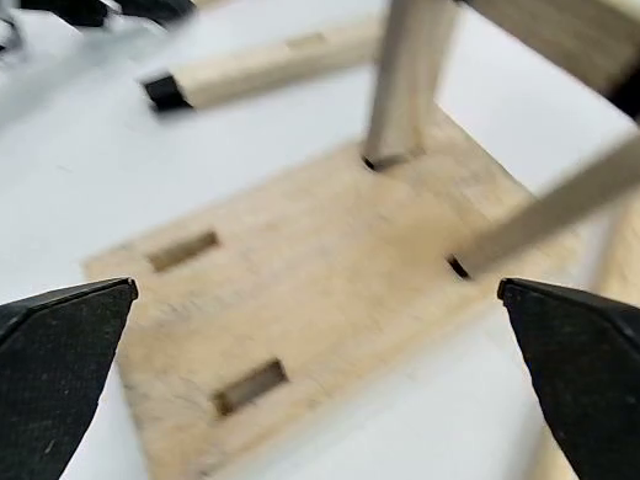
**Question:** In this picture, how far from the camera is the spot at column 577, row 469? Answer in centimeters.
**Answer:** Around 6.6 centimeters.

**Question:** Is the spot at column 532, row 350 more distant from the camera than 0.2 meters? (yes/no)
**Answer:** No.

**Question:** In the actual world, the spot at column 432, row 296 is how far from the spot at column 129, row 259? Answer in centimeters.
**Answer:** I get 16.2 centimeters.

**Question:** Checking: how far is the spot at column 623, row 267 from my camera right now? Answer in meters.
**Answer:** Maybe 0.205 meters.

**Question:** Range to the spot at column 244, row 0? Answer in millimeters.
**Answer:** Around 367 millimeters.

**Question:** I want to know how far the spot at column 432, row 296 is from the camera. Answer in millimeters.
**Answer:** About 187 millimeters from the camera.

